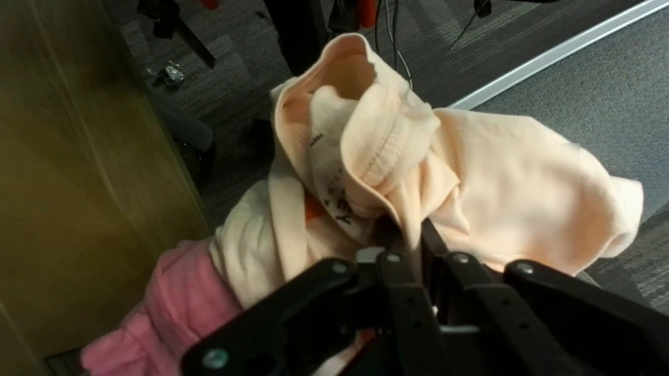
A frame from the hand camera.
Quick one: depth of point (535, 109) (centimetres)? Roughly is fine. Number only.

19

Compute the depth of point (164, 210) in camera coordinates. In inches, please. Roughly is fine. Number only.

23

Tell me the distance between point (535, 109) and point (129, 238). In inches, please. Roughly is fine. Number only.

21

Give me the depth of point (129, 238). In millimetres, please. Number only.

547

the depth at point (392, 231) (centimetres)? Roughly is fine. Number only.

15

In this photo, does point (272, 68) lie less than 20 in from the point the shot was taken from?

no

